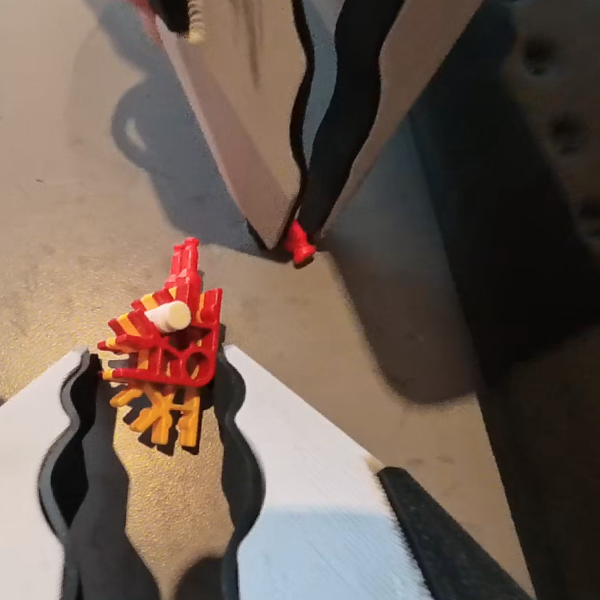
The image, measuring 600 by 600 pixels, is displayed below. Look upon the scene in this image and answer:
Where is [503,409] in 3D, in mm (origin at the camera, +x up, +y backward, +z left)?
(-28, -155, -47)

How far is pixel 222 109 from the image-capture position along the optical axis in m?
0.123

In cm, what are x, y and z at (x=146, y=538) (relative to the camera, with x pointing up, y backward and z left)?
(-5.9, -13.3, 3.7)

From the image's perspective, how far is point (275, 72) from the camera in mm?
121

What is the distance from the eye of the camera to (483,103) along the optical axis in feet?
0.563

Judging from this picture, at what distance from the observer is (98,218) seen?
16.0 centimetres

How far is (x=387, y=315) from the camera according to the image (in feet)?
0.549

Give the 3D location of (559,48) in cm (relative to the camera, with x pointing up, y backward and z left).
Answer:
(5.9, -18.0, -6.0)

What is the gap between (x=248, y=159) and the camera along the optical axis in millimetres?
133

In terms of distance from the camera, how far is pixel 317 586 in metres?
0.072

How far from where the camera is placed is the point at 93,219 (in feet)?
0.524

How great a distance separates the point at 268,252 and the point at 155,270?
0.031 m

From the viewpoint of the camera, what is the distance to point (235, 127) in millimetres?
126
